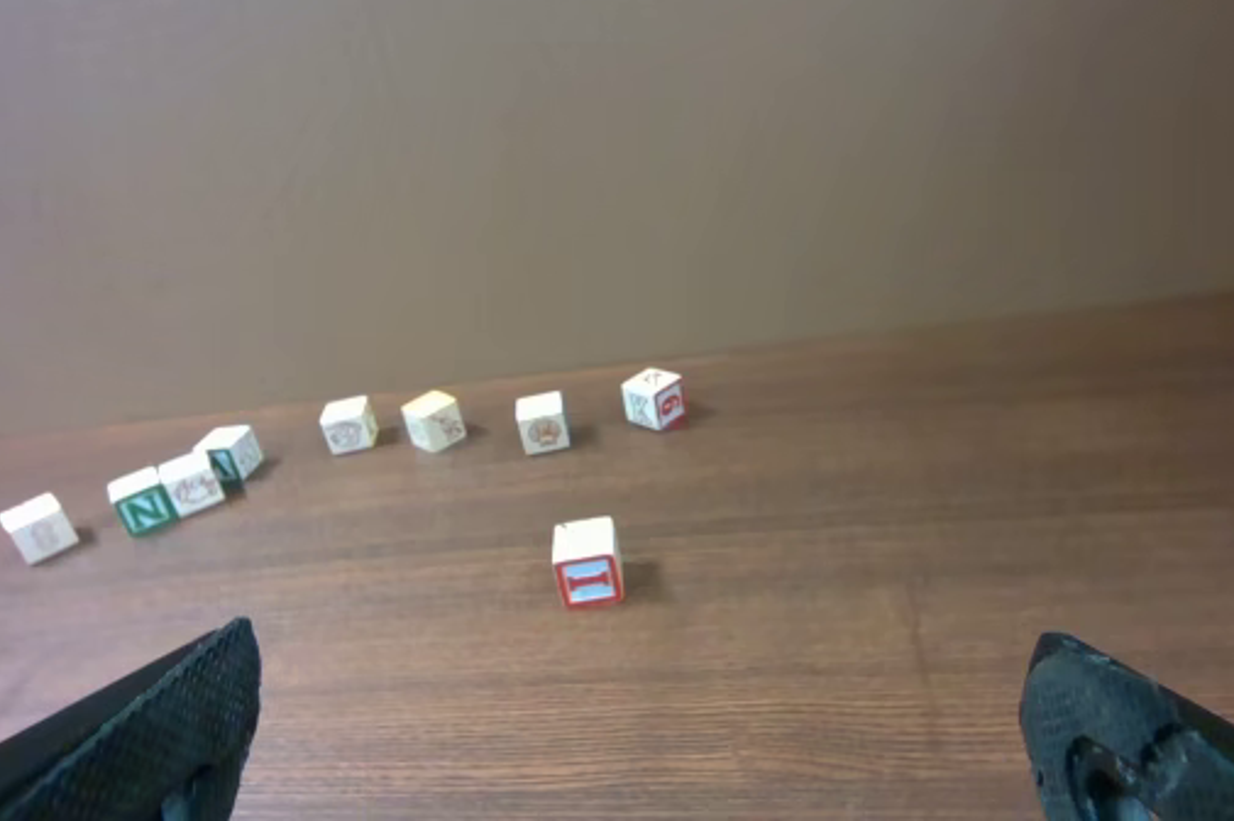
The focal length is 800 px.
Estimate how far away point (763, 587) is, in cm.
37.4
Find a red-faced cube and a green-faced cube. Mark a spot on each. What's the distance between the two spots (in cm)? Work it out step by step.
Red-faced cube: pixel (653, 392), depth ≈ 51.8 cm
Green-faced cube: pixel (142, 502), depth ≈ 51.0 cm
Gap across the image ≈ 33.9 cm
Depth gap = 51.8 - 51.0 = 0.8 cm
Distance = √(gap across the image² + depth gap²) = √(33.9² + 0.8²) = 33.9 cm
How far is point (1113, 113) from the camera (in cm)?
52.6
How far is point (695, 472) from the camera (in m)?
0.474
